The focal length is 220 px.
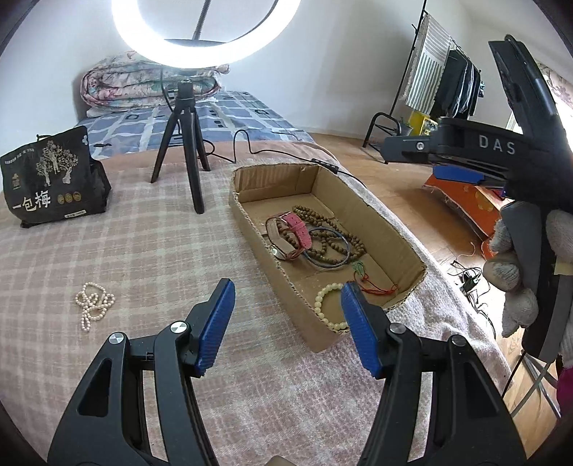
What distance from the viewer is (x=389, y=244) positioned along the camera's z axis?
0.946ft

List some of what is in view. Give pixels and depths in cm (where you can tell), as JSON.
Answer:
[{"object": "cream bead bracelet", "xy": [323, 306]}, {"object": "pearl strand", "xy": [92, 299]}, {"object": "shallow cardboard box", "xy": [255, 230], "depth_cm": 22.8}, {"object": "black tripod", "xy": [187, 141], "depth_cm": 28.7}, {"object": "dark bangle", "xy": [329, 248]}, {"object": "black snack bag", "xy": [50, 179]}]

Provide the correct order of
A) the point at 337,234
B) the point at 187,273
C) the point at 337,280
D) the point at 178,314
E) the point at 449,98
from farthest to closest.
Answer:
the point at 449,98
the point at 337,234
the point at 337,280
the point at 187,273
the point at 178,314

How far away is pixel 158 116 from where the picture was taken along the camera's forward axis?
0.678 meters

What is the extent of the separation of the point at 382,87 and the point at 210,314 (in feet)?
7.750

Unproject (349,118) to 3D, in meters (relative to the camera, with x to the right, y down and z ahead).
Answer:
(0.592, -1.068, 1.838)

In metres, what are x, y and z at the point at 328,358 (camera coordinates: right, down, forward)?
(0.043, 0.131, 0.203)

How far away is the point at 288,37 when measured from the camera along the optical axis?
114.3 cm

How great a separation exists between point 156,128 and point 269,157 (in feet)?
1.440

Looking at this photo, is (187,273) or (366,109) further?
(366,109)

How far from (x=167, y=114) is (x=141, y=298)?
809mm

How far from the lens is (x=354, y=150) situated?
1.722 m

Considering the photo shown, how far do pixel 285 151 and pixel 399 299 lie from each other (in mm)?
457

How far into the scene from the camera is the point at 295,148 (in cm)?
57.8

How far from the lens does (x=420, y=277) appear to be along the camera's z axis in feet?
0.754

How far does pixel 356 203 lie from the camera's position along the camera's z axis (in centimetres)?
33.1

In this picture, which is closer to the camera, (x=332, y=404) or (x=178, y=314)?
(x=332, y=404)

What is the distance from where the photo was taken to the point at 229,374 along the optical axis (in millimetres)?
172
